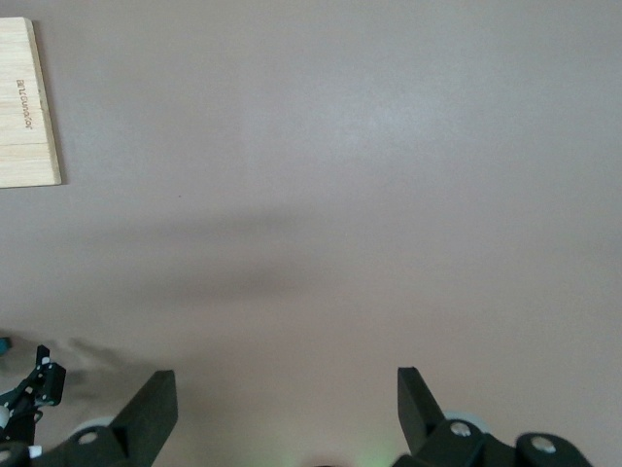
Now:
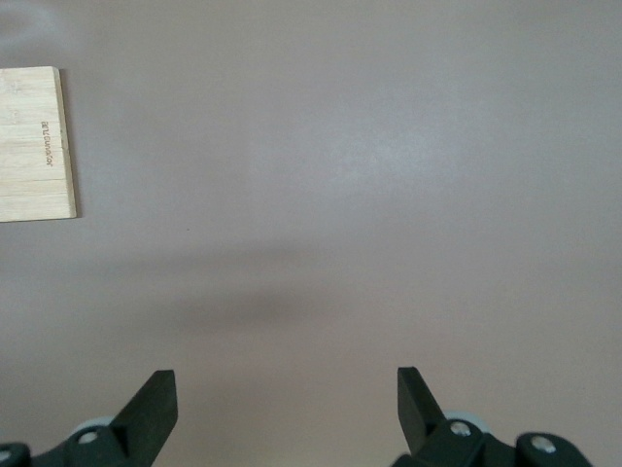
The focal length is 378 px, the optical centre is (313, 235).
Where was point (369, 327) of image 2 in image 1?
[366, 294]
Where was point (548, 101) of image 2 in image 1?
[556, 60]
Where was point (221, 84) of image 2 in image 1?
[210, 39]
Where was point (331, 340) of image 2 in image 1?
[328, 307]
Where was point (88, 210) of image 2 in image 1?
[74, 176]
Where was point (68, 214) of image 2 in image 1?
[52, 181]
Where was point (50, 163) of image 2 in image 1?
[29, 126]
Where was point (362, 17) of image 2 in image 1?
out of view
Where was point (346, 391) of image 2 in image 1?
[343, 357]
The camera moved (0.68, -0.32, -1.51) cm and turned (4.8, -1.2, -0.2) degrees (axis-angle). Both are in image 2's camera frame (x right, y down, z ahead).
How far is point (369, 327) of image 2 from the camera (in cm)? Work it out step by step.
In image 1: (366, 294)
Lens distortion: small
Corrected for the turn = (366, 294) rotated by (-4.8, 1.2, 0.2) degrees = (375, 327)
Disparity in x = 375 - 369 = 6 px, too small to triangulate
Depth by eye: about 63.0 cm
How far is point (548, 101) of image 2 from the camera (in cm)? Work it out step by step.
In image 1: (556, 60)
Lens distortion: small
Corrected for the turn = (556, 60) rotated by (-4.8, 1.2, 0.2) degrees = (559, 96)
Disparity in x = 559 - 548 = 11 px
Pixels from centre = 559 - 313 = 246 px
Depth = (focal length * move right - pixels from centre * move ahead) / disparity = (378 * 0.68 - 246 * (-1.51)) / 11 = (257.04 - (-371.46)) / 11 = 628.5 / 11 = 57.1 cm
